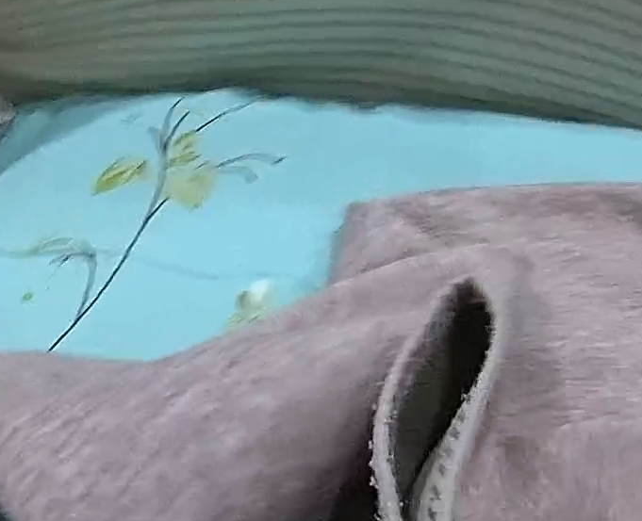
Q1. Report the depth value at pixel column 4, row 268. (Unit: millimetres) Just the number.
A1. 271

Q2. Which is at less depth: pixel column 170, row 236 or pixel column 193, row 334?
A2. pixel column 193, row 334

Q3. Next: pixel column 628, row 480 or pixel column 176, row 37, which is closer to the camera?
A3. pixel column 628, row 480

Q4. How much distance separates the camera from pixel column 54, row 136 in millimetres? Just the number.
A4. 353

Q5. For this image, determine the depth of pixel column 578, row 109. (Unit: millimetres) Just the number.
A5. 344

